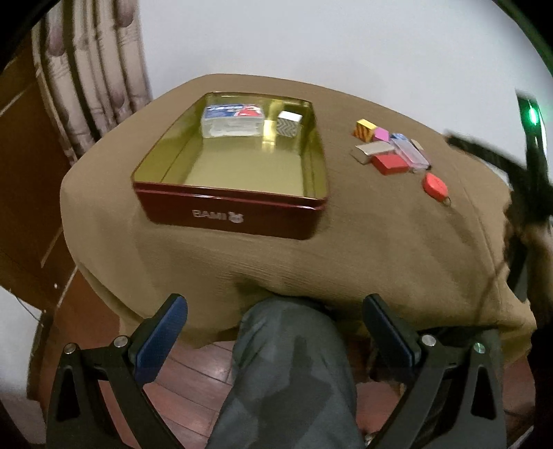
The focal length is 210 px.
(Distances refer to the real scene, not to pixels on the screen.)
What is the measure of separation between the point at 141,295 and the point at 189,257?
0.162m

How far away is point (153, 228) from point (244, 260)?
0.338 feet

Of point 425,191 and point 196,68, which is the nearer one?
point 425,191

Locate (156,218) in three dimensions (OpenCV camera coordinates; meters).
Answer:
(-0.118, -0.016, 0.185)

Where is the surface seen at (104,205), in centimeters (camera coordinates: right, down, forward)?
(-22.0, -3.6, 20.4)

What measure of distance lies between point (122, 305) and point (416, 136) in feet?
2.920

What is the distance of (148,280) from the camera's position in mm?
243

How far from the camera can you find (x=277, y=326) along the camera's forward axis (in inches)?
7.61

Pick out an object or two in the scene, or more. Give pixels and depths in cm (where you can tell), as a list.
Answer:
- brown cloth (380, 242): 21.2 cm
- silver box (374, 148): 29.0 cm
- red tin (228, 211): 17.3 cm
- clear labelled box (232, 120)
- clear case (411, 154)
- curtain (97, 79)

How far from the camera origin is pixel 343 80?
47.8cm

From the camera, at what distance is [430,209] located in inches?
10.04

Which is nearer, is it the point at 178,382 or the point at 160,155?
the point at 160,155

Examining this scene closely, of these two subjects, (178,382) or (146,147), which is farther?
(178,382)

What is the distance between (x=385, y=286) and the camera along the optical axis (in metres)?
0.184

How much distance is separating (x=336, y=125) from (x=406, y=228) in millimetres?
244

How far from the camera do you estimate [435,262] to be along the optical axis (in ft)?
0.669

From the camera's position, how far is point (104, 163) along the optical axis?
0.250m

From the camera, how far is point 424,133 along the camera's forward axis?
0.438 m
